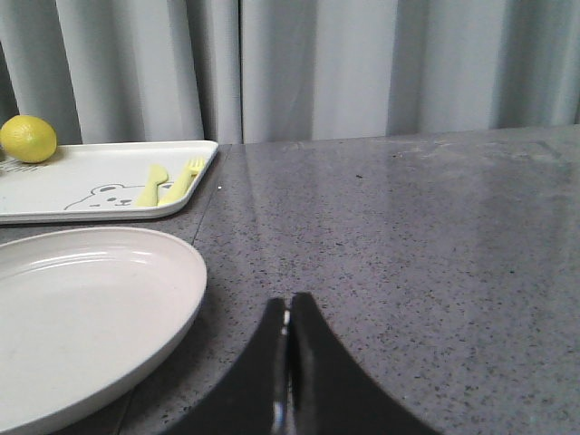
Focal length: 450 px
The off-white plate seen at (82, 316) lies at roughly two hundred ninety-three millimetres from the camera.
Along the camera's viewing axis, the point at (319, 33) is six hundred sixty-two millimetres out.
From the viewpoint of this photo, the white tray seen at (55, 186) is five hundred thirty-six millimetres away.
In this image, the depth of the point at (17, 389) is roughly two hundred thirty-five millimetres.
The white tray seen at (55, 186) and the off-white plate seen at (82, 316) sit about two hundred ninety-eight millimetres from each other.
